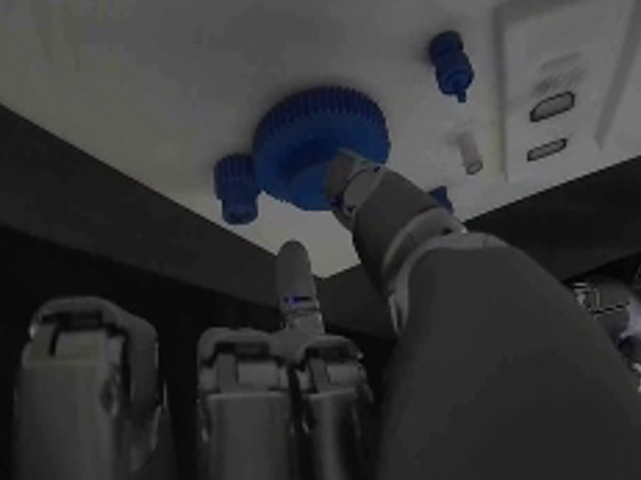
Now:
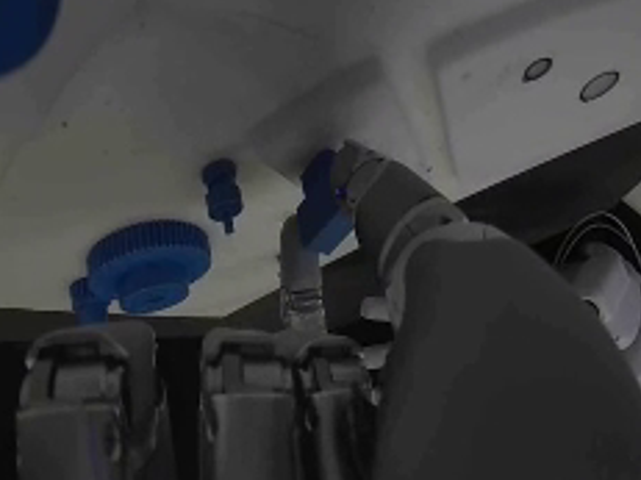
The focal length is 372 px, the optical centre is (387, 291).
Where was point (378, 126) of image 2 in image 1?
[596, 40]
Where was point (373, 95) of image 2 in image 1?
[611, 3]
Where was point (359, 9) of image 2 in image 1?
out of view
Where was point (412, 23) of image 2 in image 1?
out of view
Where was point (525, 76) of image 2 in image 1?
out of view
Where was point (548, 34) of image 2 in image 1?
out of view
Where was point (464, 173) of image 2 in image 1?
[611, 135]
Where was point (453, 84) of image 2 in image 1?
out of view
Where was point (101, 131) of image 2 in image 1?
out of view
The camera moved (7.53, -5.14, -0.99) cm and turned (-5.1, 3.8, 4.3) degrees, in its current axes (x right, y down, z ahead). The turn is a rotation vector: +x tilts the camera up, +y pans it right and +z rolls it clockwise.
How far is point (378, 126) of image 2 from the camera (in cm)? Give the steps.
Same point in image 1: (596, 40)
Lens distortion: too large to triangulate
Depth ≈ 13.5 cm
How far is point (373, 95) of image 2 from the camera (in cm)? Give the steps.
Same point in image 1: (611, 3)
Lens distortion: too large to triangulate
Depth ≈ 11.7 cm
